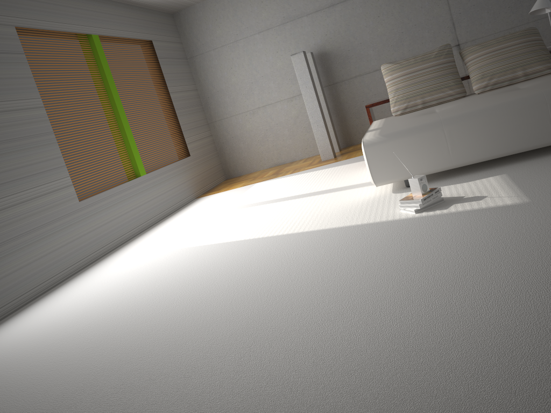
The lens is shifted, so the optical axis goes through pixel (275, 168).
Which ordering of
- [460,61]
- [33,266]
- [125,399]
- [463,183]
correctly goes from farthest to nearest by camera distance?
[460,61], [33,266], [463,183], [125,399]

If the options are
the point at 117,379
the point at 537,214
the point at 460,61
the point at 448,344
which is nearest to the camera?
the point at 448,344

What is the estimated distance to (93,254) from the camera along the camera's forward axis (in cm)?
516

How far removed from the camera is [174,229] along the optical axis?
18.4 feet

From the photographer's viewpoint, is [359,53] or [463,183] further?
[359,53]

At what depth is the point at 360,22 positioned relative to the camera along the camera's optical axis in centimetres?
770

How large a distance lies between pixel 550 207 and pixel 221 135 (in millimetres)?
6590

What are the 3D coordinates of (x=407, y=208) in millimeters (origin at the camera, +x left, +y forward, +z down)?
(-955, 3440, 289)

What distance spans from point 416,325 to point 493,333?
1.01ft

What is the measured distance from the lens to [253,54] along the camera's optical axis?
8.27 m

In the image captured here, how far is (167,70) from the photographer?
25.6ft

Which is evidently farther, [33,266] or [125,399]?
[33,266]

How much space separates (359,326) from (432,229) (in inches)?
44.0

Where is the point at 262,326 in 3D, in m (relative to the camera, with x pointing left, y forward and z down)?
(0.07, 2.36, 0.78)

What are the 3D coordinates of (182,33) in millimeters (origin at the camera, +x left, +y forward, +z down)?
(1666, 8539, -2422)

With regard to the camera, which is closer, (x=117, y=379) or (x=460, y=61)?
(x=117, y=379)

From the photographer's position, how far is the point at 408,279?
93.3 inches

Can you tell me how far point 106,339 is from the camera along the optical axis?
283 centimetres

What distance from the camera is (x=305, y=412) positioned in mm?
1609

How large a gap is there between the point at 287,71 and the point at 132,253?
4423mm

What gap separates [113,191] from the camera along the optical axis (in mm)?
5728

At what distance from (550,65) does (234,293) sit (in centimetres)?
383

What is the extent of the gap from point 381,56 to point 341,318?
624cm
